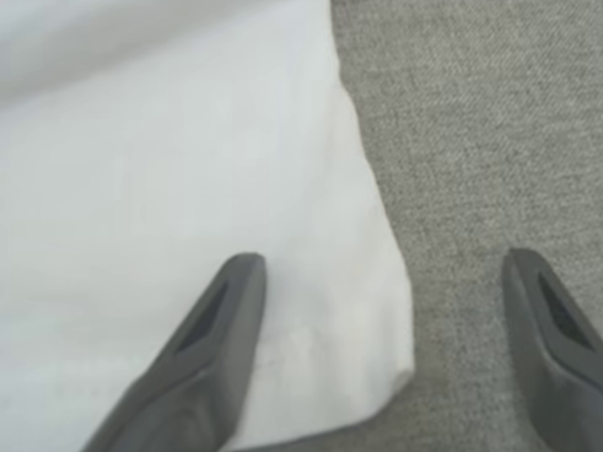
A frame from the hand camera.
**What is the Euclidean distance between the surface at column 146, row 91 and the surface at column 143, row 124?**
roughly 0.7 centimeters

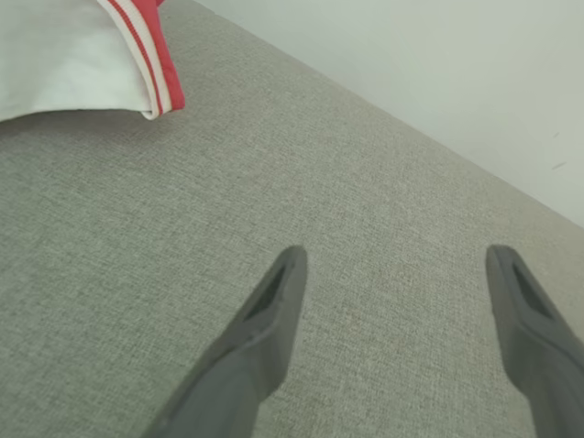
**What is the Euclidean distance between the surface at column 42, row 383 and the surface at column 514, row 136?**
roughly 58.5 centimeters

